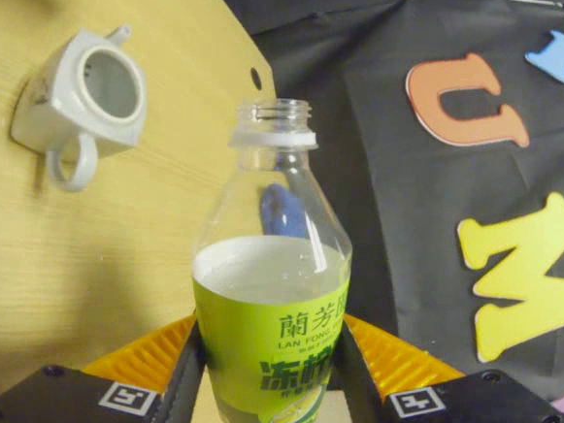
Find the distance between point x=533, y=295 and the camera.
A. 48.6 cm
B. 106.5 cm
A

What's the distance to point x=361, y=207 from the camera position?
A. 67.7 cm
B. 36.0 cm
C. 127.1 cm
A

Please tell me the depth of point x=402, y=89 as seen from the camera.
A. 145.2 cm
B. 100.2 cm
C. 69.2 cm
C

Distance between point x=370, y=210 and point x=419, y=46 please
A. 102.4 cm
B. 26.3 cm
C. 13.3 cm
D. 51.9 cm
D

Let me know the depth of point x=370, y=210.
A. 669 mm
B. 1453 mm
A

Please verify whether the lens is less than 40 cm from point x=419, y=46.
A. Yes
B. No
B

